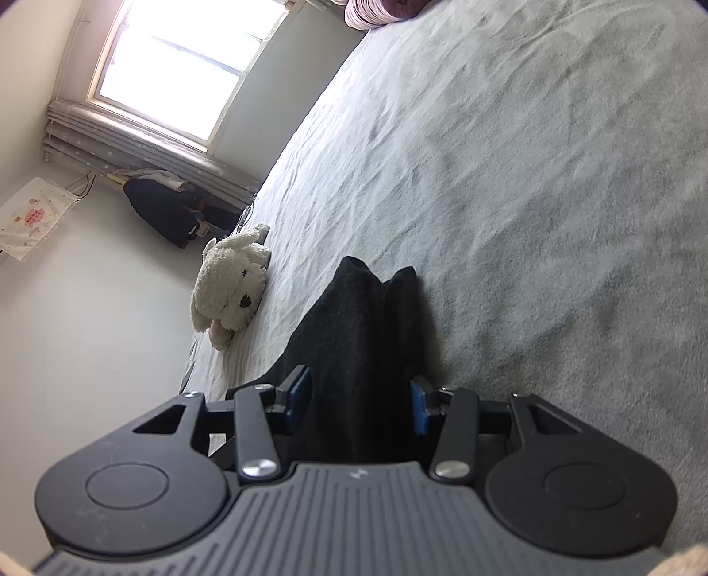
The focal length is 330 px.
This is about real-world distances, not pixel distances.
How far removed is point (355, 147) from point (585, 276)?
36.9 centimetres

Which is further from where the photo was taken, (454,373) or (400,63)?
(400,63)

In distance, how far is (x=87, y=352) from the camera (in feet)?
4.86

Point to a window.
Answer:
(186, 66)

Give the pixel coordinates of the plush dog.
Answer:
(230, 288)

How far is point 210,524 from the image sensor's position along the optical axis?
4.0 centimetres

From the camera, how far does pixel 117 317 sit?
1744 millimetres

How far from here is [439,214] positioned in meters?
0.19

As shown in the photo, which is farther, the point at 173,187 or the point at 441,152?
the point at 173,187

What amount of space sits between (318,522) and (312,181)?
1.789 feet

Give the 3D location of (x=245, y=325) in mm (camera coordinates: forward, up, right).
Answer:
(518, -52, -180)

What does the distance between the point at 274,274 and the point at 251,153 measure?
2.22 meters

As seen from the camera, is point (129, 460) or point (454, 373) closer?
point (129, 460)

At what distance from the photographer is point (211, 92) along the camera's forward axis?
6.726ft

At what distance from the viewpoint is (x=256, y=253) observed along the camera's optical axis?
0.56 m

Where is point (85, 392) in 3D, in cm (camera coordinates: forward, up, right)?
(135.7, -56.4, -155.6)

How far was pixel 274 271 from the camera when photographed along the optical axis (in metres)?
0.52

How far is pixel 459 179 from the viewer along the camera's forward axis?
0.19 m

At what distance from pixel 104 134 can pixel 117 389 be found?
1988 millimetres
